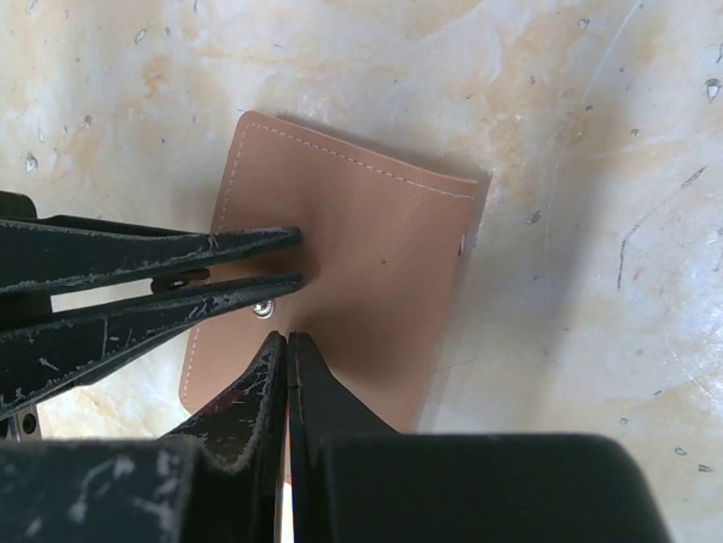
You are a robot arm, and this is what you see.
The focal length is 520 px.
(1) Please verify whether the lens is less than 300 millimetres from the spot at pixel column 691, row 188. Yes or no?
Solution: yes
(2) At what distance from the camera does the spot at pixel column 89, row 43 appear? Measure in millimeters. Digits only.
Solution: 182
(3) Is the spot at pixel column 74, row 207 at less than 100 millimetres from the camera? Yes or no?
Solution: no
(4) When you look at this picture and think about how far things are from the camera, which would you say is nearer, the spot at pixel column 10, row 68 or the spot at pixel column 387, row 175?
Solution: spot at pixel column 387, row 175
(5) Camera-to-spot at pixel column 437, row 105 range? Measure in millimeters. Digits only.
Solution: 135
